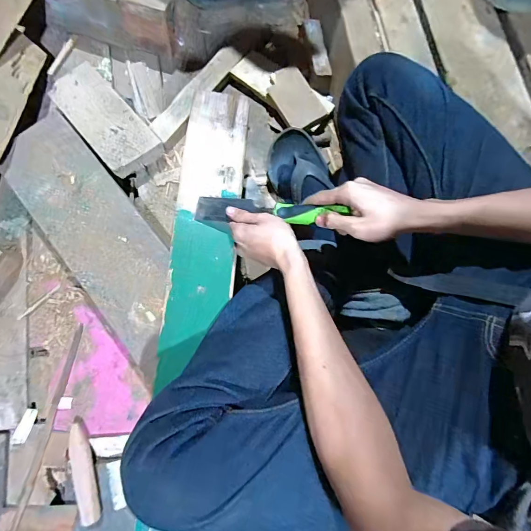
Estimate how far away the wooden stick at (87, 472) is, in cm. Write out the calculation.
Edges: (75, 419), (91, 526)
Actual span: about 17.5 cm
Apparent span = sqrt((91 - 75)^2 + (526 - 419)^2) = 108 px
Focal length: about 330 px
Distance from the camera = focal length * actual span / apparent span = 330 * 17.5 / 108 = 53.5 cm
